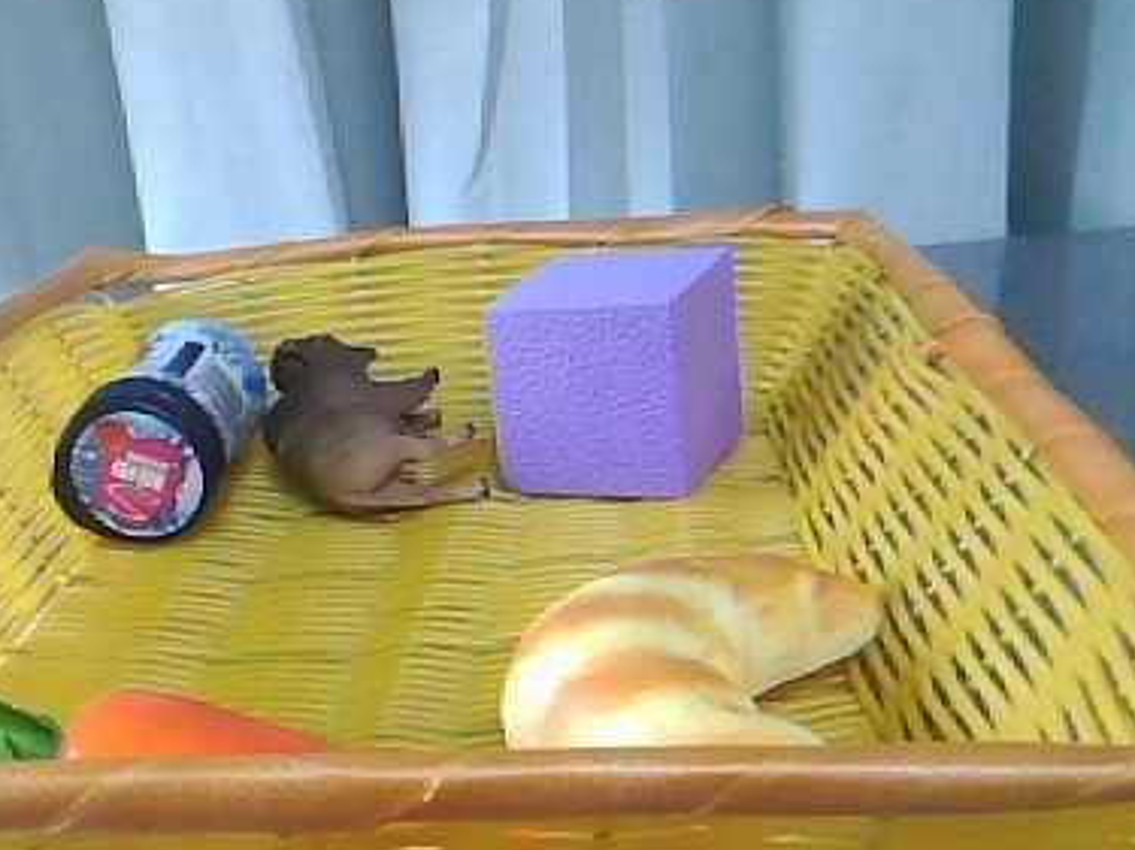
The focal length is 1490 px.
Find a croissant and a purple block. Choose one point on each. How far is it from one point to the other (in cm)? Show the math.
Croissant: pixel (655, 651), depth ≈ 28.2 cm
Purple block: pixel (612, 346), depth ≈ 42.1 cm
Gap in the image plane ≈ 8.7 cm
Depth gap = 42.1 - 28.2 = 13.9 cm
Total distance = sqrt(gap in the image plane^2 + depth gap^2) = sqrt(8.7^2 + 13.9^2) = 16.4 cm
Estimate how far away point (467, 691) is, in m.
0.355
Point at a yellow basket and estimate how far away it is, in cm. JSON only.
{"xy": [1079, 688], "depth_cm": 25.0}
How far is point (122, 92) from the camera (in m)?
0.705
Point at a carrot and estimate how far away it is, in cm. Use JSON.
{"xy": [137, 718], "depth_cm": 26.7}
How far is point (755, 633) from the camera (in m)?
0.315
